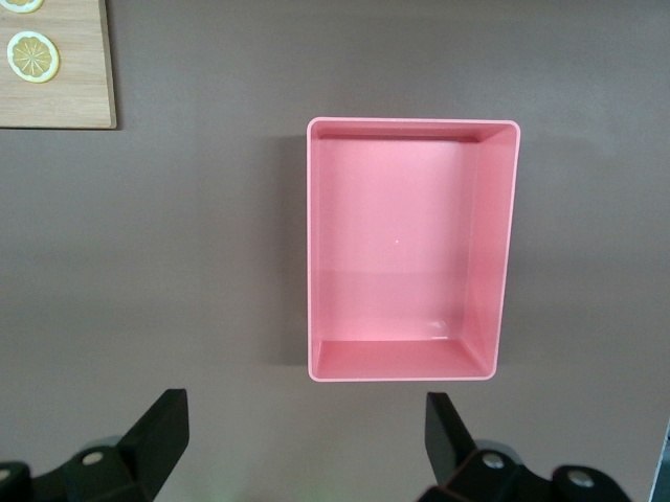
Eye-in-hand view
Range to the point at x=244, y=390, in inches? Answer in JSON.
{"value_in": 24.4}
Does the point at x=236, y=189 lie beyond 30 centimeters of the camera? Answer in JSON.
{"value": true}
